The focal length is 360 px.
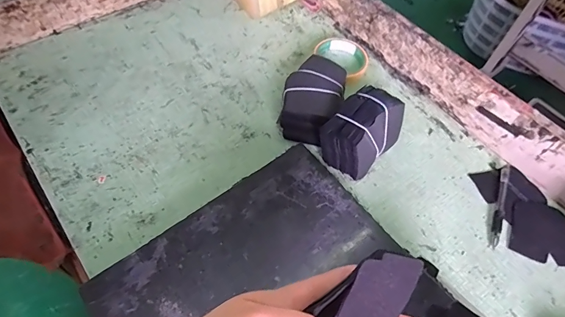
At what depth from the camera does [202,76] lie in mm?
567

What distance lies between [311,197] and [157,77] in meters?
0.31

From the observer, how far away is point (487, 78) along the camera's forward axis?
0.50m

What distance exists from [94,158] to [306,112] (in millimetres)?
283

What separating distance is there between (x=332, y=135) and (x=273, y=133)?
10.5 cm

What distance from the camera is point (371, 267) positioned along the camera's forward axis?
0.724ft

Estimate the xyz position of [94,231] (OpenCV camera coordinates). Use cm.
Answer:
(-21.8, 8.5, 42.3)

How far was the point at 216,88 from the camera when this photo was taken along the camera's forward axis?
556mm

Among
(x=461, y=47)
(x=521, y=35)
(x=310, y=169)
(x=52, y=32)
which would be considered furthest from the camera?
(x=461, y=47)

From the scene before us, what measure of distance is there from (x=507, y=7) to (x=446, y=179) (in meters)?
1.69

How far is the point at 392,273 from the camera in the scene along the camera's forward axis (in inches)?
9.50

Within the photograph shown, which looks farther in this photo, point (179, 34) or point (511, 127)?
point (179, 34)

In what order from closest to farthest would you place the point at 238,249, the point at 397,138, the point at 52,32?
the point at 238,249 < the point at 397,138 < the point at 52,32

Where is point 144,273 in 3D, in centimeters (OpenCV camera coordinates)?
(-14.3, 11.9, 37.9)

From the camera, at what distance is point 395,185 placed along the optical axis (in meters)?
0.49

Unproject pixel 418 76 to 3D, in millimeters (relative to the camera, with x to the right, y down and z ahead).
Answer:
(217, -130, 580)

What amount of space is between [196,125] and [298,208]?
0.19 meters

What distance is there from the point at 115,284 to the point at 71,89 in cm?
31.5

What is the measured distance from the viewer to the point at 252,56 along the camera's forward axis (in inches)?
23.64

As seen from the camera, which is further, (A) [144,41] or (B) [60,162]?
(A) [144,41]

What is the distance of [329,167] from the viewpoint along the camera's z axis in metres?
0.49

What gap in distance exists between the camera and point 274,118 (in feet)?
1.74

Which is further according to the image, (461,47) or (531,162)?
(461,47)
